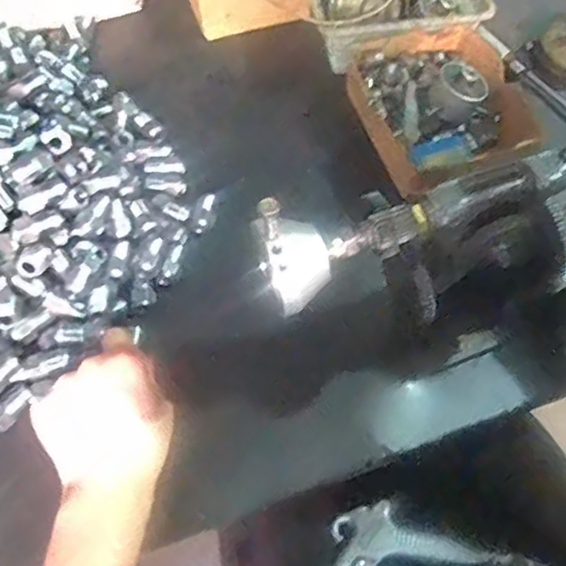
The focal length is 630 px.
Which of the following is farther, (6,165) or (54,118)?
(54,118)

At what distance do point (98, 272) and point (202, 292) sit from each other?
0.083m

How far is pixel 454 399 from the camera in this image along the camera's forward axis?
0.480 meters

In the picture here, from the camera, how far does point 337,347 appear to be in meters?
0.496

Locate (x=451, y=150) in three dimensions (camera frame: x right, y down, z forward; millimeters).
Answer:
(156, -123, 568)

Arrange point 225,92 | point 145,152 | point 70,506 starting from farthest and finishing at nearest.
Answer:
point 225,92
point 145,152
point 70,506

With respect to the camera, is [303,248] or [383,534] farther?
[383,534]

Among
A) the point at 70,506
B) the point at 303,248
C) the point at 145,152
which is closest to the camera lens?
the point at 303,248

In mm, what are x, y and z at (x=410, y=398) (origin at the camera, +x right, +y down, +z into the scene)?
(98, 89, 479)

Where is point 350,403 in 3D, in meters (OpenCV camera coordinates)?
(0.052, 0.092, 0.478)

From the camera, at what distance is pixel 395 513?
55.0 cm

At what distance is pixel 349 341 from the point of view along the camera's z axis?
1.629 feet

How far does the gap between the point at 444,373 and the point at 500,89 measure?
28.3cm

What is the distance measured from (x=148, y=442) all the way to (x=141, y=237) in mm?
185

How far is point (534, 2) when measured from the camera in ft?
2.400

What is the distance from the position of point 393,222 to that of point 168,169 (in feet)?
0.913

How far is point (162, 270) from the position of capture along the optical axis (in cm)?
51.1

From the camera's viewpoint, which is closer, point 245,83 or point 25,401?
point 25,401

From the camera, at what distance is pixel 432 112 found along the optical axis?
1.829ft

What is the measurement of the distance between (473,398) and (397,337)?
0.244ft

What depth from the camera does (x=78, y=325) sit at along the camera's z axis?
18.83 inches

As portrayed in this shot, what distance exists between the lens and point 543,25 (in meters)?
0.725

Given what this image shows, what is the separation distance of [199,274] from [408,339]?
178mm
